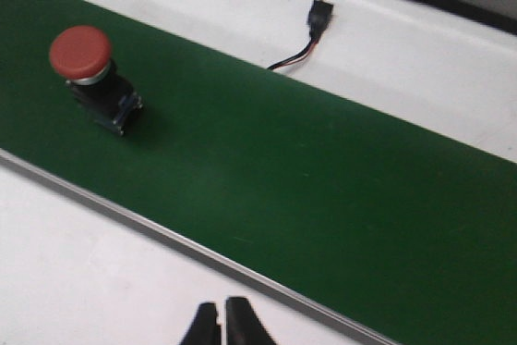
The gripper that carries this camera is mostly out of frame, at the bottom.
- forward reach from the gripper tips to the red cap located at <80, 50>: 0.18 meters
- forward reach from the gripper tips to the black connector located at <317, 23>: 0.36 meters
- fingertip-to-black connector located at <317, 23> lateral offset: right: 0.09 meters
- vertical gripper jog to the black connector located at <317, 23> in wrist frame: up: 0.08 meters
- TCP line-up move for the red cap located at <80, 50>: left: 0.08 meters, up: 0.06 meters
